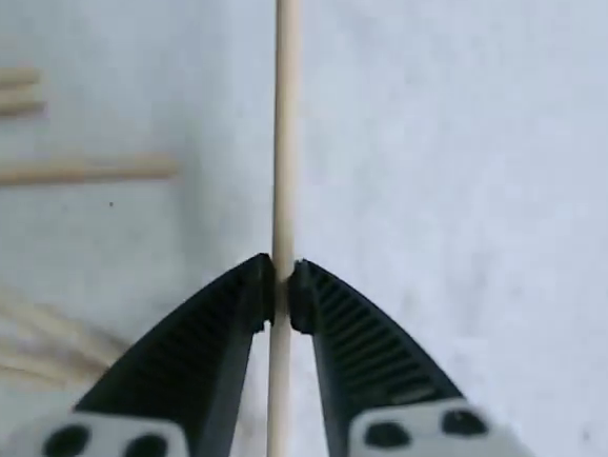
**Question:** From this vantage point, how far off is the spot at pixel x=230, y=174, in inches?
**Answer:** roughly 6.4 in

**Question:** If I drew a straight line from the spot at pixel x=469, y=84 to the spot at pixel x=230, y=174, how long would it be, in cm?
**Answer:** roughly 9.0 cm

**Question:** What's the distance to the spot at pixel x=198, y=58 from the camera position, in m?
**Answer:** roughly 0.158 m

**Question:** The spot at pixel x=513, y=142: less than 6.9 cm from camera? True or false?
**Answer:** false

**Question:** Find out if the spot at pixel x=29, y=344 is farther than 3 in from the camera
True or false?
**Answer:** true

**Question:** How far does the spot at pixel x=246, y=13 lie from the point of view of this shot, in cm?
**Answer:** roughly 16.1 cm

